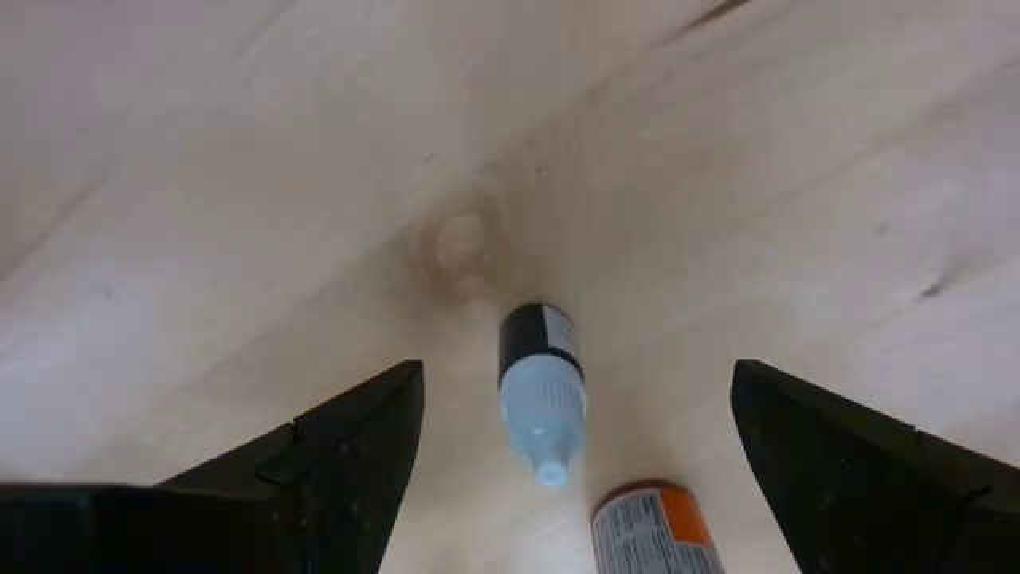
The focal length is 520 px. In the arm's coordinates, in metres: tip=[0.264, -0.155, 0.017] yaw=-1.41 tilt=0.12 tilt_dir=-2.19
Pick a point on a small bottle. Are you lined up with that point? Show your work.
Small bottle: pixel (544, 399)
Going straight down, the gripper lands at: (562, 382)
Gap right in the picture ≈ -0.004 m
Gap up in the picture ≈ 0.001 m
Picture right, in the arm's axes = (cos(yaw), sin(yaw)) = (cos(-1.41), sin(-1.41)) = (0.160, -0.987)
Picture up, in the arm's axes = (-sin(yaw), cos(yaw)) = (0.987, 0.160)
Move = gap right × picture right + gap up × picture up = -0.004 × (0.160, -0.987) + 0.001 × (0.987, 0.160) = (0.000, 0.004) m
New position = tip + move = (0.264, -0.155) + (0.000, 0.004) = (0.264, -0.151) m
Distance to move = √(0.000² + 0.004²) = 0.004 m
Lined up (within 0.02 m)? 0.004 < 0.02, so yes
